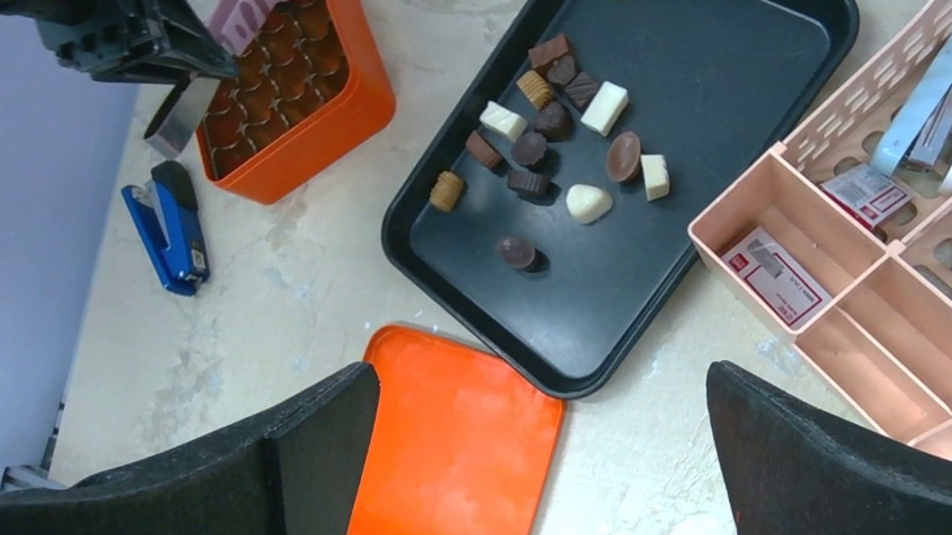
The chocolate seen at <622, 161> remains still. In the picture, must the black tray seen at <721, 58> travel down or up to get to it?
down
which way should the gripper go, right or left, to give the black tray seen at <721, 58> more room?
left
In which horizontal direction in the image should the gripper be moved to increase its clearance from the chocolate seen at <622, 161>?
left
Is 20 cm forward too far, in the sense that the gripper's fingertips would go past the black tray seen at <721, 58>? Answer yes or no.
no
